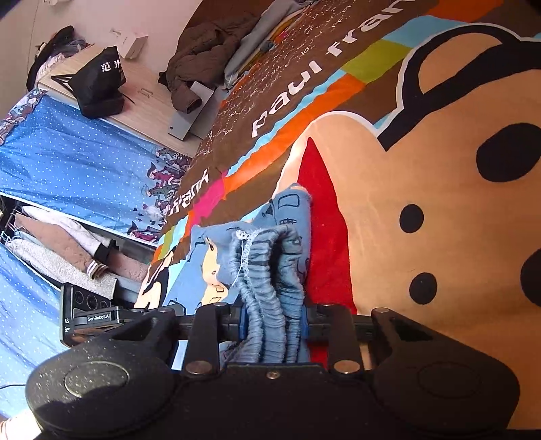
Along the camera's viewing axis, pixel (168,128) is 56.0 in out.
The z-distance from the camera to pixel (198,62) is 44.4 in.
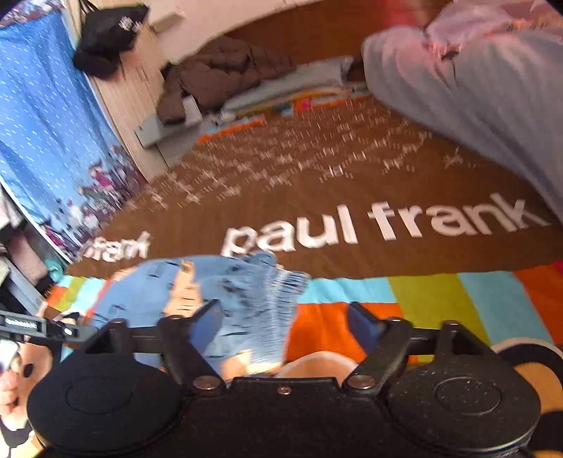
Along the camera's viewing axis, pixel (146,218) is 20.4 in out.
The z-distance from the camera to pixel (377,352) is 2.7 in.
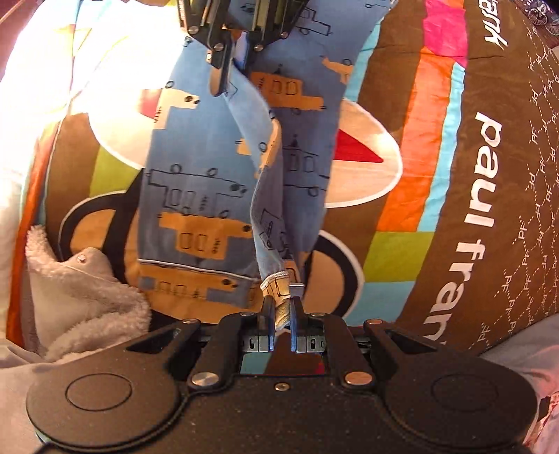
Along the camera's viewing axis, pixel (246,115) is 7.7 in out.
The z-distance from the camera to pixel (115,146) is 8.0 in.
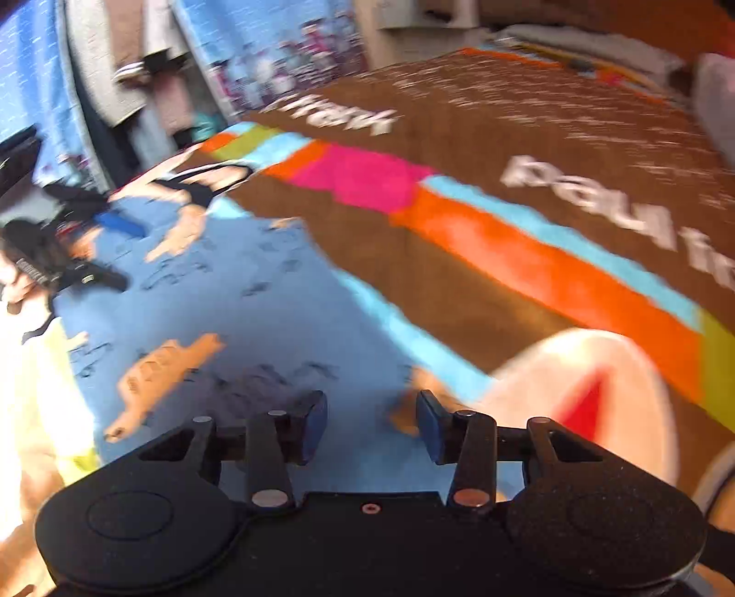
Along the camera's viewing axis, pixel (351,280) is 9.3 in out.
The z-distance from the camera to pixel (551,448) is 2.7 in.
